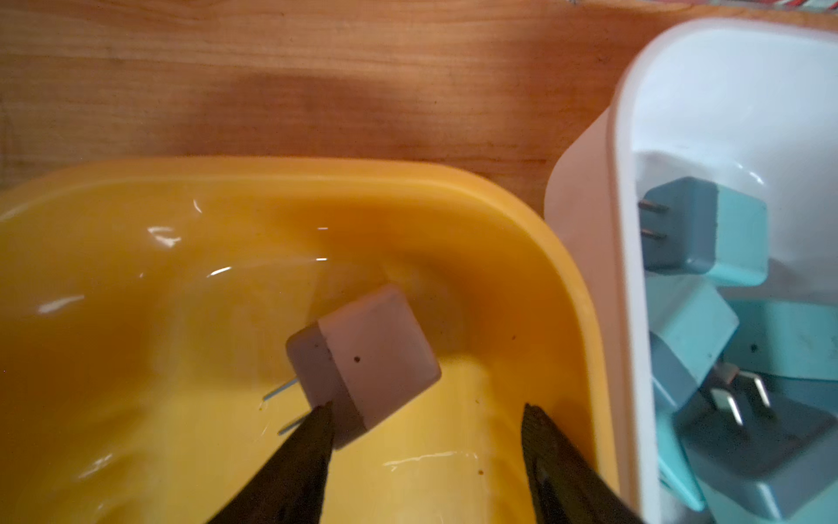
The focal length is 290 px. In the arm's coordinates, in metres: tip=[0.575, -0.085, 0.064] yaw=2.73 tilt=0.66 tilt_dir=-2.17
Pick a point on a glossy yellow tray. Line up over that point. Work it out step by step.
Glossy yellow tray: pixel (170, 264)
Where the gripper would land: (413, 392)
Gap right in the image ≈ -0.090 m
Gap up in the image ≈ 0.048 m
Image right, in the arm's axes = (cos(yaw), sin(yaw)) = (cos(2.73), sin(2.73)) = (-0.916, 0.400)
Image up, in the arm's axes = (-sin(yaw), cos(yaw)) = (-0.400, -0.916)
Move = gap right × image right + gap up × image up = -0.090 × (-0.916, 0.400) + 0.048 × (-0.400, -0.916) = (0.063, -0.080) m
New position = tip + move = (0.575, -0.085) + (0.063, -0.080) = (0.638, -0.165) m
Length of the move = √(0.063² + (-0.080)²) = 0.102 m
Lined up before moving (within 0.02 m)? 0.102 ≥ 0.02, so no
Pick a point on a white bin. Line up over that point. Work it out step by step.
White bin: pixel (722, 110)
Where the gripper would land: (413, 392)
Gap right in the image ≈ 0.139 m
Gap up in the image ≈ 0.115 m
Image right, in the arm's axes = (cos(yaw), sin(yaw)) = (cos(2.73), sin(2.73)) = (-0.916, 0.400)
Image up, in the arm's axes = (-sin(yaw), cos(yaw)) = (-0.400, -0.916)
Move = gap right × image right + gap up × image up = 0.139 × (-0.916, 0.400) + 0.115 × (-0.400, -0.916) = (-0.173, -0.050) m
New position = tip + move = (0.575, -0.085) + (-0.173, -0.050) = (0.402, -0.135) m
Length of the move = √((-0.173)² + (-0.050)²) = 0.180 m
Lined up before moving (within 0.02 m)? 0.180 ≥ 0.02, so no
